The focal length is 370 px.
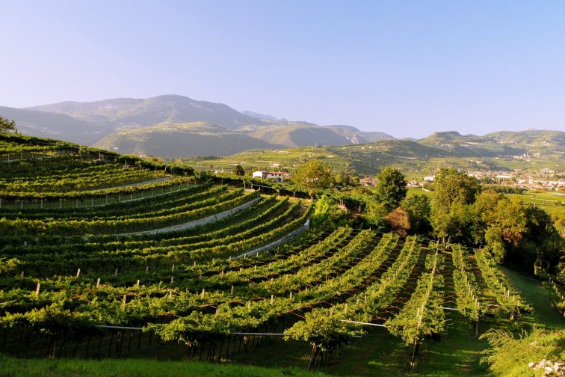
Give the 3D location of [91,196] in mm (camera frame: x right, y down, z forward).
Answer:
(-19287, 804, 37708)

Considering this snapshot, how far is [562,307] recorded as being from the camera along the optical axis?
1176 inches

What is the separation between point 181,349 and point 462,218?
1895 inches

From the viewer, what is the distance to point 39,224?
27.7 metres

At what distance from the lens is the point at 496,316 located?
26.2 m

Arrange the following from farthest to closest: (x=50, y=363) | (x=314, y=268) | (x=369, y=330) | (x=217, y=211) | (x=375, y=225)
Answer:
1. (x=375, y=225)
2. (x=217, y=211)
3. (x=314, y=268)
4. (x=369, y=330)
5. (x=50, y=363)

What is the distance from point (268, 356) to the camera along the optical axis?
16935mm

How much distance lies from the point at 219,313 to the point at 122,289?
569 cm

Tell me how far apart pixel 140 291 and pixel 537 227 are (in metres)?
54.1

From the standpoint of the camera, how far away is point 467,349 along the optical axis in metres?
20.6

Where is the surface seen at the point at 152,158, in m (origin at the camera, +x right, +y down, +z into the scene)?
(-25.50, -5.78, 73.47)

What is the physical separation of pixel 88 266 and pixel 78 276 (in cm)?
278

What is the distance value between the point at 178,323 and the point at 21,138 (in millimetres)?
55405

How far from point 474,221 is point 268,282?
130 ft

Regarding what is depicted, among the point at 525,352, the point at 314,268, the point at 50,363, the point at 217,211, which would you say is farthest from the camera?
the point at 217,211

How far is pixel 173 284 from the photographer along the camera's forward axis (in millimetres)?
21760

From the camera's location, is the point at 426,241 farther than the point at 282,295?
Yes

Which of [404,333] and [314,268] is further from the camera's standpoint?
[314,268]

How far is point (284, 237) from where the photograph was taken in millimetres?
42602

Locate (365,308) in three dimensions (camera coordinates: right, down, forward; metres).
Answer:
(4.66, 6.78, 21.07)

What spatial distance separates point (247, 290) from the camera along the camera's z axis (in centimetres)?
2277

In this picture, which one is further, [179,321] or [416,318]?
[416,318]

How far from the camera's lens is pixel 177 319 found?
1606 cm
